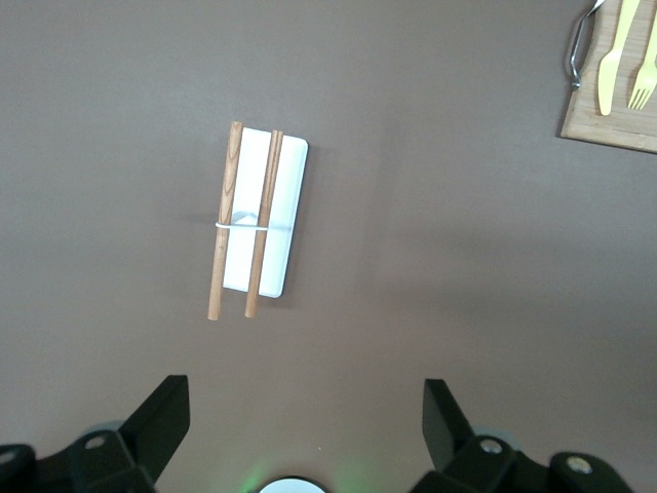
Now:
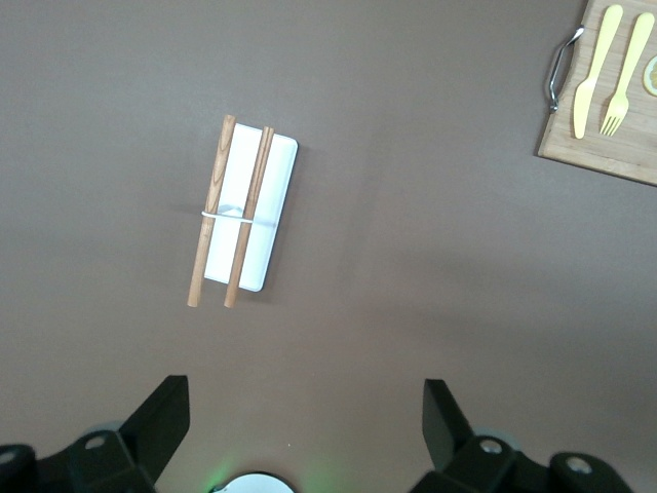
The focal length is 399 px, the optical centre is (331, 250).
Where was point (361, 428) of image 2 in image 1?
[392, 428]
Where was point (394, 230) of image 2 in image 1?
[413, 225]
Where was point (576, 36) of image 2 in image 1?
[597, 5]
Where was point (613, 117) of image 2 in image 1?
[642, 89]
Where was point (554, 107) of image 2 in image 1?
[577, 84]
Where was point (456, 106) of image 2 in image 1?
[470, 91]
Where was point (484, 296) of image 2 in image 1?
[511, 287]
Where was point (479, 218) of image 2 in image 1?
[502, 207]
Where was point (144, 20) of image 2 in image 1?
[141, 28]
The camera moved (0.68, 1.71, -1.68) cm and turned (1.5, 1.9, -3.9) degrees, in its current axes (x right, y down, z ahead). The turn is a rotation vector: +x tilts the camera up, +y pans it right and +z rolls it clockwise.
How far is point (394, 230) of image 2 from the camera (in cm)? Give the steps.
Same point in image 1: (413, 225)
Lens distortion: small
Without the rotation = (413, 225) rotated by (-1.5, -1.9, 3.9) degrees = (400, 241)
Parallax in y = 241 − 230 = 11 px
Pixels from centre = 241 − 250 = -9 px
Depth = (focal length × move down − pixels from centre × move ahead) ÷ parallax = (399 × 1.71 − (-9) × (-1.68)) ÷ 11 = (682.29 − 15.12) ÷ 11 = 667.17 ÷ 11 = 60.7 cm
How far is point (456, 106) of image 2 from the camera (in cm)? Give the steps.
Same point in image 1: (470, 91)
Lens distortion: small
Without the rotation = (470, 91) rotated by (-1.5, -1.9, 3.9) degrees = (464, 114)
Parallax in x = 464 − 456 = 8 px, too small to triangulate
Depth by eye ≈ 56.9 cm
